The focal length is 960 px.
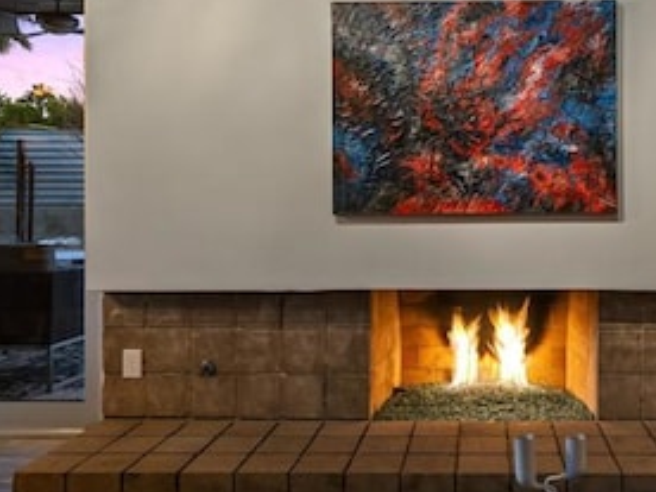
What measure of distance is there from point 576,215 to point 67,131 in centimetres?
233

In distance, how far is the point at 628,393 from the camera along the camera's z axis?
3.85 m

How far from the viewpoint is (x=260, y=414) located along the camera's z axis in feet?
13.6

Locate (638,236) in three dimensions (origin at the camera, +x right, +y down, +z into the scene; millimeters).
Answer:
(1246, -34, 3723)

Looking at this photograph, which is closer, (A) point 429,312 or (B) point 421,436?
(B) point 421,436

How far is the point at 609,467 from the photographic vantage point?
130 inches

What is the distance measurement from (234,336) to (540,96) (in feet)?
5.30

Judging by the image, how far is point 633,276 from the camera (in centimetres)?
374

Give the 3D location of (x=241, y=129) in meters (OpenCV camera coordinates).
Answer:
(-0.34, -0.48, 3.97)

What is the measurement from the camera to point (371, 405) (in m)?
4.09

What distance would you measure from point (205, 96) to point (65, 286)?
4.03ft

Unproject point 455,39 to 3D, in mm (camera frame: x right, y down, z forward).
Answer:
(512, -836, 3802)

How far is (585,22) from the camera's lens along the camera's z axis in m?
3.69

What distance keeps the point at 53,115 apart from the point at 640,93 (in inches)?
103

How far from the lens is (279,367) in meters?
4.11

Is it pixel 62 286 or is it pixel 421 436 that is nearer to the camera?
pixel 421 436

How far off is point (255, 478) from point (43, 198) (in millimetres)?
1822

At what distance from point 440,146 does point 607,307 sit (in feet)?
3.13

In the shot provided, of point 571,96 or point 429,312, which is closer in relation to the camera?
point 571,96

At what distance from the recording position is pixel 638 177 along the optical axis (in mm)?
3700

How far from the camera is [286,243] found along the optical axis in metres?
3.98
